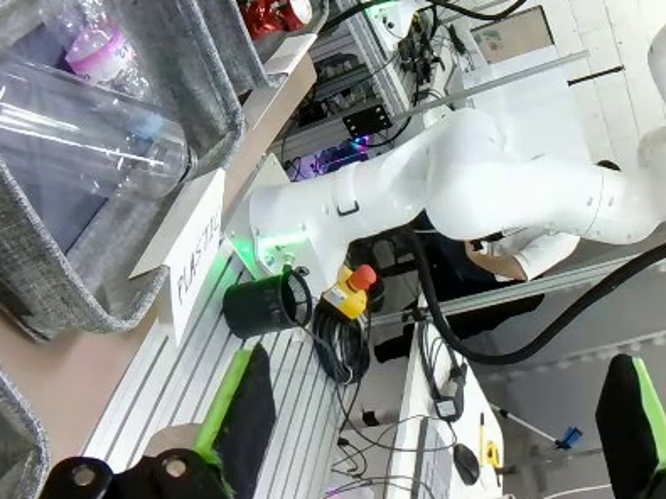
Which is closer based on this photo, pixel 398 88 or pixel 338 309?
pixel 338 309

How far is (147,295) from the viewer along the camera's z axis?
1.349 ft

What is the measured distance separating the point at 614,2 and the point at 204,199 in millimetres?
2845

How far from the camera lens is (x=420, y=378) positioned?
1133mm

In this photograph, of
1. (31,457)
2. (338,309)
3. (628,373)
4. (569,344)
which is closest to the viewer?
(628,373)

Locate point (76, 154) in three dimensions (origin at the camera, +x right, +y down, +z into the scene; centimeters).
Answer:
(-21.6, -7.7, 47.9)

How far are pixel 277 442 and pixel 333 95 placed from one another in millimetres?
1396

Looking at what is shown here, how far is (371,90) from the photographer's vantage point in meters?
1.933

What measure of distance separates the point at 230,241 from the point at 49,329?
51.1 centimetres

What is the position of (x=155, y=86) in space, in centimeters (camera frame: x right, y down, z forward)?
(-17.1, -15.3, 55.5)

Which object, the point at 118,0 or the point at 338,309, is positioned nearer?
the point at 118,0

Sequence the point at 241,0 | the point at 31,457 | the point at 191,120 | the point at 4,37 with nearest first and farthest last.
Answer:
the point at 31,457
the point at 4,37
the point at 191,120
the point at 241,0

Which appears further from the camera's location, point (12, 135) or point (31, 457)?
point (12, 135)

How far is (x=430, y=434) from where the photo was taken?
1.080 meters

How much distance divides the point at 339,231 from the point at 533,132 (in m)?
1.280

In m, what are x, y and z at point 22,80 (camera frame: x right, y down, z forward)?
(-0.251, -0.131, 0.435)

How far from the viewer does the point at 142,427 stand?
65.8 cm

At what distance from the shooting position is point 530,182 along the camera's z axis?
2.508 ft

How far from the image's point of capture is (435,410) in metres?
1.155

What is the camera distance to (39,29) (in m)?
0.454

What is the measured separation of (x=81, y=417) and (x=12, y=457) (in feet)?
0.376

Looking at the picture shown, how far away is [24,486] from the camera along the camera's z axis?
0.295 m

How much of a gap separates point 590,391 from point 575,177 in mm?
2332
